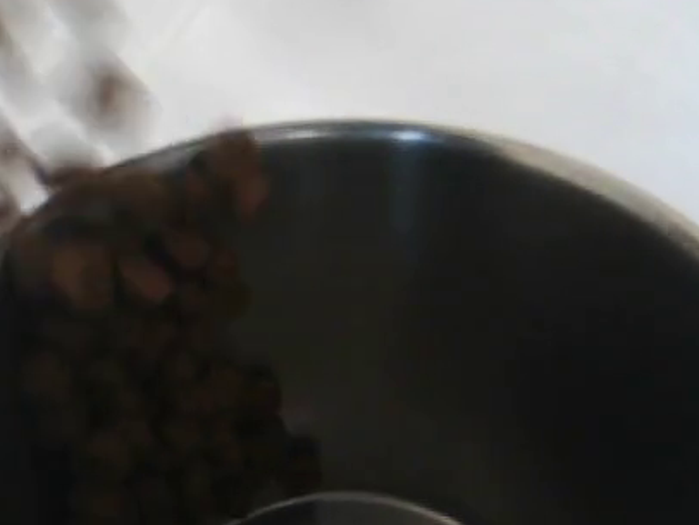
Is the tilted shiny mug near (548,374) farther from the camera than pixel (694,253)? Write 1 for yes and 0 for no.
1
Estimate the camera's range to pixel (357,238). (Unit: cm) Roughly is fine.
12 cm
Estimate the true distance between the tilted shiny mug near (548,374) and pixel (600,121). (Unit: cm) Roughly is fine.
19 cm
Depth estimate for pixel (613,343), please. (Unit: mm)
109 mm
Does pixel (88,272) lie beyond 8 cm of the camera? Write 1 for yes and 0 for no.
1
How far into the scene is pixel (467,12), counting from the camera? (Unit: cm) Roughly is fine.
31 cm
